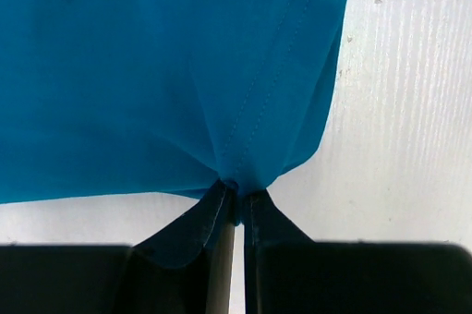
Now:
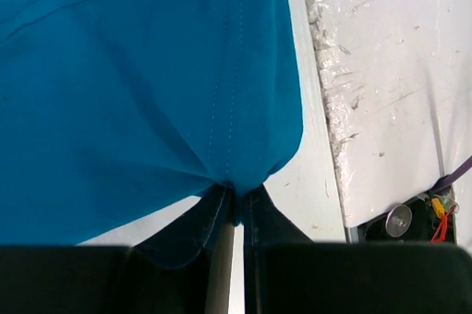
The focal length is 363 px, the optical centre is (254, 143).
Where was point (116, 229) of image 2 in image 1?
hidden
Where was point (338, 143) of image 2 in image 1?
out of view
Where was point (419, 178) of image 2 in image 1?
out of view
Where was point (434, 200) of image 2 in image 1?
out of view
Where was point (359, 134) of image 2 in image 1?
out of view
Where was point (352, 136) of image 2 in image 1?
out of view
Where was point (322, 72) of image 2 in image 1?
out of view
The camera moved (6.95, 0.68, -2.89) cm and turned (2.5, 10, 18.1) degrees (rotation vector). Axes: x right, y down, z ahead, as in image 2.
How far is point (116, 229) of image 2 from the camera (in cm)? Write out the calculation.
In image 1: hidden, so can't triangulate
Depth ~ 20.8 cm
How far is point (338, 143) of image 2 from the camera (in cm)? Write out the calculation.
In image 1: out of view, so can't triangulate
Depth ~ 27.7 cm
